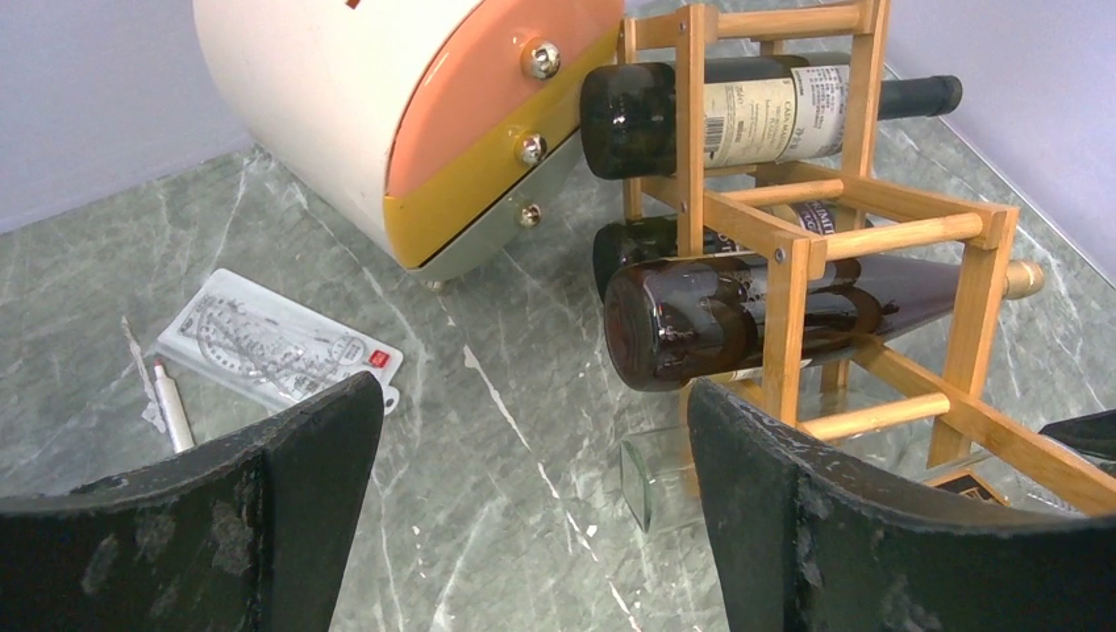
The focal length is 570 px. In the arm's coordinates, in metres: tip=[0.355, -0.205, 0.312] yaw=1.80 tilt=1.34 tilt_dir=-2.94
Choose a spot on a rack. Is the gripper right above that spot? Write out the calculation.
Rack: pixel (936, 217)
Spot straight below the gripper: (499, 519)
Error right in the image ≈ 0.204 m
Error up in the image ≈ 0.121 m
Image right, in the arm's axes = (cos(yaw), sin(yaw)) = (cos(1.80), sin(1.80)) = (-0.227, 0.974)
Image up, in the arm's axes = (-sin(yaw), cos(yaw)) = (-0.974, -0.227)
Move = error right * image right + error up * image up = 0.204 * (-0.227, 0.974) + 0.121 * (-0.974, -0.227) = (-0.164, 0.171) m
New position = tip + move = (0.355, -0.205) + (-0.164, 0.171) = (0.191, -0.034) m
Distance to move = sqrt((-0.164)^2 + 0.171^2) = 0.237 m
Lined up (within 0.02 m)? 0.237 >= 0.02, so no
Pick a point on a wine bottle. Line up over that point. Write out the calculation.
Wine bottle: pixel (777, 95)
Spot straight below the gripper: (499, 519)
Error right in the image ≈ 0.162 m
Error up in the image ≈ 0.246 m
Image right, in the arm's axes = (cos(yaw), sin(yaw)) = (cos(1.80), sin(1.80)) = (-0.227, 0.974)
Image up, in the arm's axes = (-sin(yaw), cos(yaw)) = (-0.974, -0.227)
Move = error right * image right + error up * image up = 0.162 * (-0.227, 0.974) + 0.246 * (-0.974, -0.227) = (-0.276, 0.102) m
New position = tip + move = (0.355, -0.205) + (-0.276, 0.102) = (0.079, -0.103) m
Distance to move = sqrt((-0.276)^2 + 0.102^2) = 0.294 m
Lined up before the move (within 0.02 m)? 0.294 >= 0.02, so no
